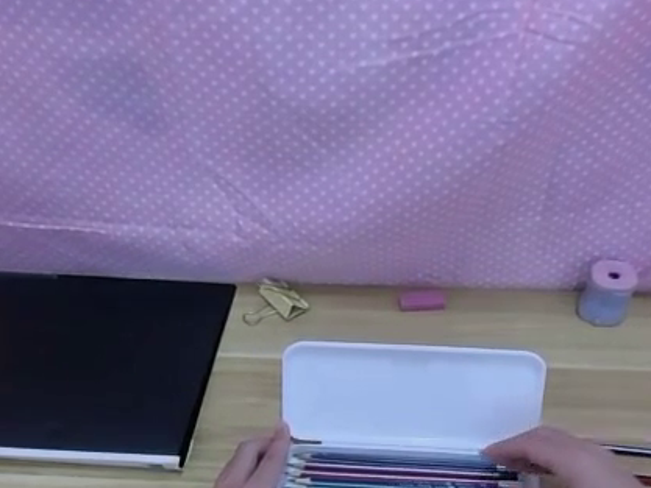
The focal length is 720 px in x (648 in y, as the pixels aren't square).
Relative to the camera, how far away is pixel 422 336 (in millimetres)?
669

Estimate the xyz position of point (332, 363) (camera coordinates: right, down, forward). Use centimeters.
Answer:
(0.5, 10.3, 55.4)

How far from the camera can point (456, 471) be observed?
0.55 meters

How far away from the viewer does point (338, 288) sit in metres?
0.73

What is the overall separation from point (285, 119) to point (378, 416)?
0.879ft

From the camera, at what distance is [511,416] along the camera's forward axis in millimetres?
542

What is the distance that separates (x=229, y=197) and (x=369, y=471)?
28.8 cm

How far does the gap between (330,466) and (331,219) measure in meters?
0.23

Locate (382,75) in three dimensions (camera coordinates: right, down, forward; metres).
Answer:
(0.042, -0.136, 0.554)

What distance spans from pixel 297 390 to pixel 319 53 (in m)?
0.28

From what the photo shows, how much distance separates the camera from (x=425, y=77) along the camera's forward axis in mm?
552

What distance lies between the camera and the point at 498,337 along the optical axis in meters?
0.66

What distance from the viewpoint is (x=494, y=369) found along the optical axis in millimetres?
541

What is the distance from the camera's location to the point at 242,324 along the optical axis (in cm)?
68.8

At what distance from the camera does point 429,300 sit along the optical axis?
68.0 cm

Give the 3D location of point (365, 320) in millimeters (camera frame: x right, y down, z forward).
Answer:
(39, 82, 693)
